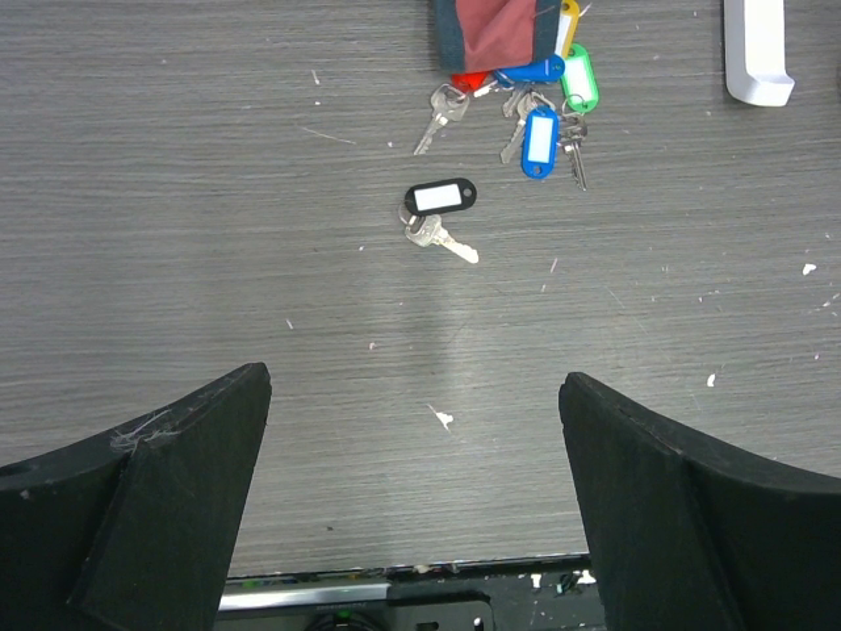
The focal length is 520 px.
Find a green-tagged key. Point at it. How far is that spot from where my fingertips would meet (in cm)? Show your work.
Where the fingertips would meet: at (412, 376), depth ≈ 14.9 cm
Green-tagged key: at (580, 79), depth ≈ 35.0 cm
Forward = object depth - fingertip depth = 35.0 - 14.9 = 20.1 cm
Right of the fingertips ≈ 11.2 cm
Down from the fingertips ≈ -18.0 cm
Distance = √(forward² + right² + down²) = √(20.1² + 11.2² + (-18.0)²) = 29.2 cm
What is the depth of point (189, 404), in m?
0.109
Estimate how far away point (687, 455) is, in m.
0.083
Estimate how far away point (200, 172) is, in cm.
34.3
